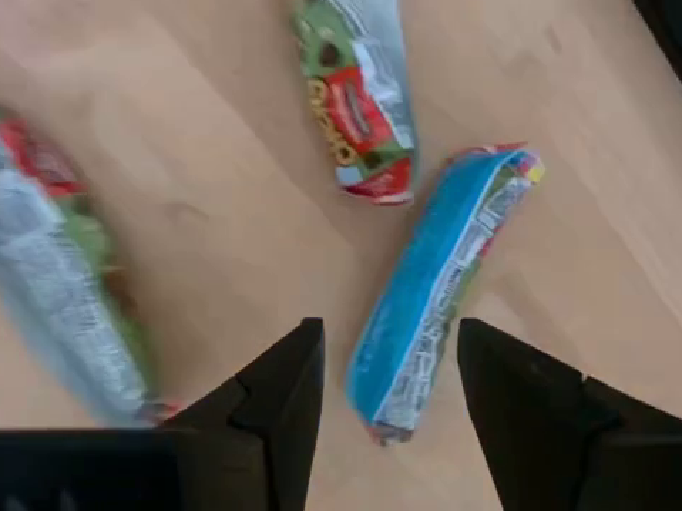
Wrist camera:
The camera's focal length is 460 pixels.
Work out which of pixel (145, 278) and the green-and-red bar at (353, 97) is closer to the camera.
Checking pixel (145, 278) against the green-and-red bar at (353, 97), the one with less depth is the green-and-red bar at (353, 97).
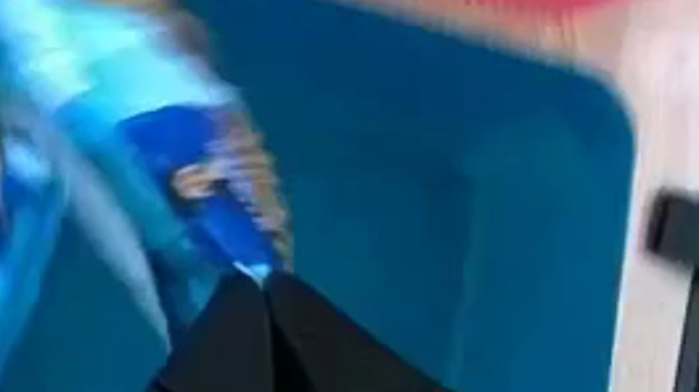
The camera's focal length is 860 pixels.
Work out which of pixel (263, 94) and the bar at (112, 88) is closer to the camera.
Checking pixel (263, 94) against the bar at (112, 88), the one with less depth is the bar at (112, 88).
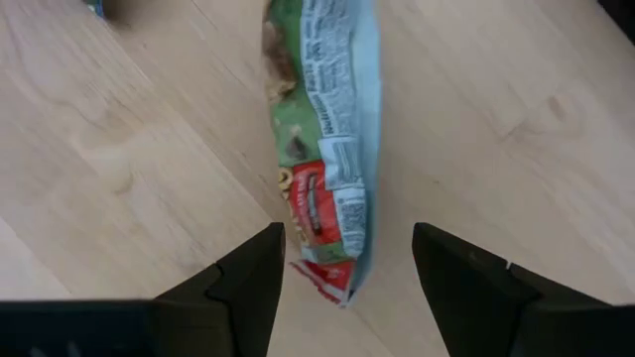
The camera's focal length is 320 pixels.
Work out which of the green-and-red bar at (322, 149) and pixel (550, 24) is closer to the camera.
Checking the green-and-red bar at (322, 149) against pixel (550, 24), the one with less depth is the green-and-red bar at (322, 149).
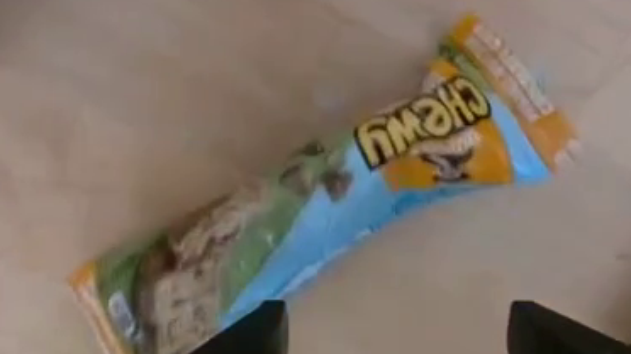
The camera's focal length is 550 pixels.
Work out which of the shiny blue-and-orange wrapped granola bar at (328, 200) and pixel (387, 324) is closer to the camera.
Checking the shiny blue-and-orange wrapped granola bar at (328, 200) against pixel (387, 324), the one with less depth is the shiny blue-and-orange wrapped granola bar at (328, 200).
